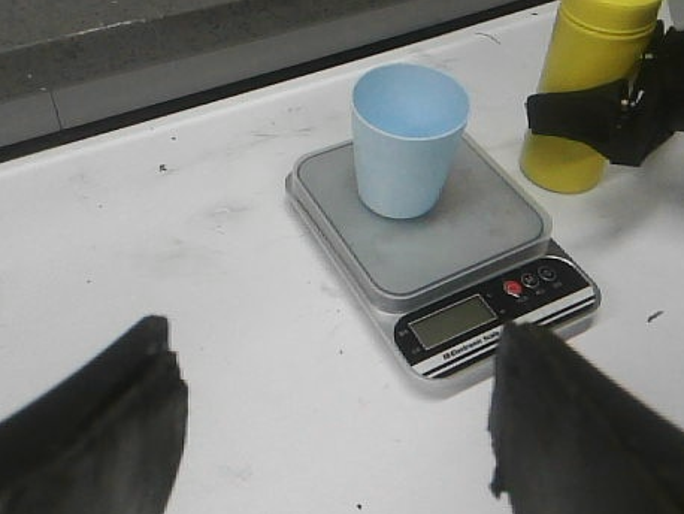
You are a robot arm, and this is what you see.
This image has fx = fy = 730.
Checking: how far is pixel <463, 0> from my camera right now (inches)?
27.7
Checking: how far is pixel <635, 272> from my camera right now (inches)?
20.5
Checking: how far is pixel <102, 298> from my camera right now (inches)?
19.2
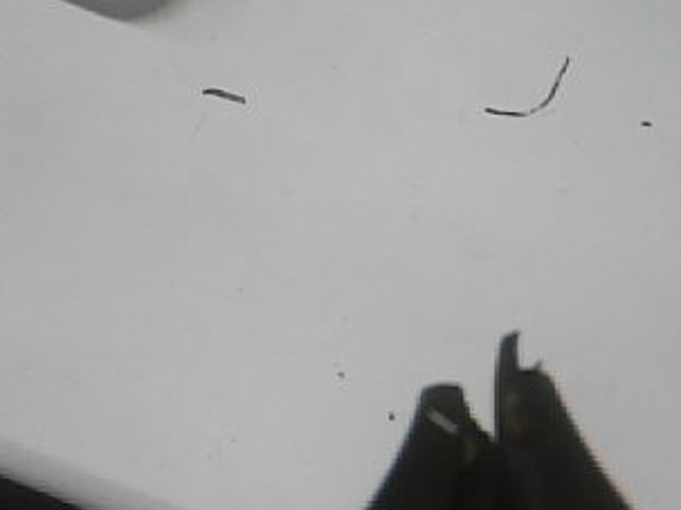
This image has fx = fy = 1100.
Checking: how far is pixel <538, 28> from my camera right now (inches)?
15.4
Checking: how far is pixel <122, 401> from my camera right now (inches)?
14.4
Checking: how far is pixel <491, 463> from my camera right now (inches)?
3.8
